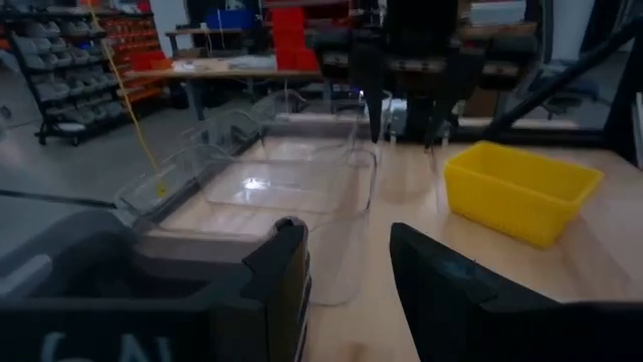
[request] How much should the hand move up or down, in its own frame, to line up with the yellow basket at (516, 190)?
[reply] 78mm down.
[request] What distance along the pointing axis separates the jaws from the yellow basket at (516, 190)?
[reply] 249mm.
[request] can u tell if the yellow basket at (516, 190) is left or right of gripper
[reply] Right.
